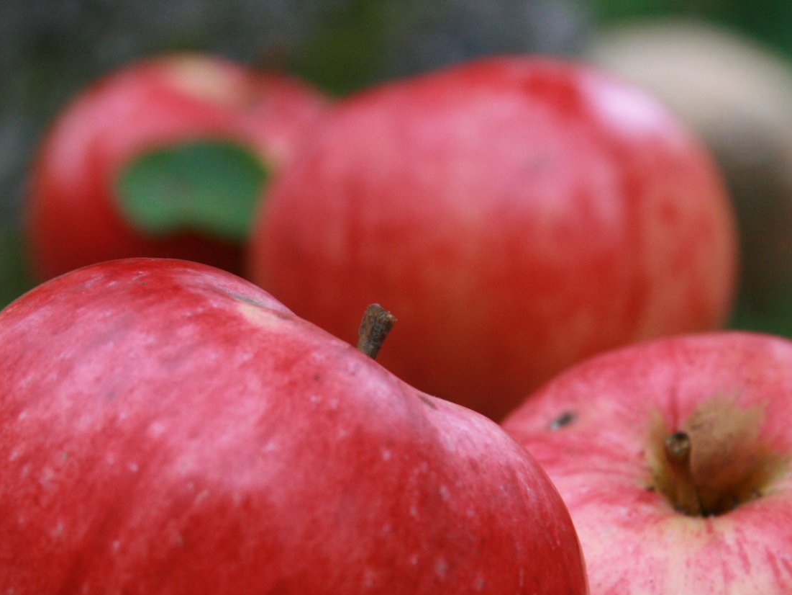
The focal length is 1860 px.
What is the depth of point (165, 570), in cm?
19.9
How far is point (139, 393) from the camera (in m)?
0.20
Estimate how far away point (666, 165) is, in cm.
32.5
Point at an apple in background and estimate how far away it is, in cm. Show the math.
Location: (499, 222)
Endpoints: (259, 222), (731, 222)
Span in pixels = 731 - 259 = 472 px
Actual span ≈ 8.1 cm
Distance from the camera = focal length · actual span / span in pixels = 1860 · 8.1 / 472 = 31.9 cm
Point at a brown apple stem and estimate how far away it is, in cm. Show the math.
Location: (682, 475)
Endpoints: (673, 433), (688, 514)
Span in pixels = √((688 - 673)² + (514 - 433)²) = 82 px
Actual span ≈ 1.1 cm
Distance from the camera = focal length · actual span / span in pixels = 1860 · 1.1 / 82 = 25.0 cm
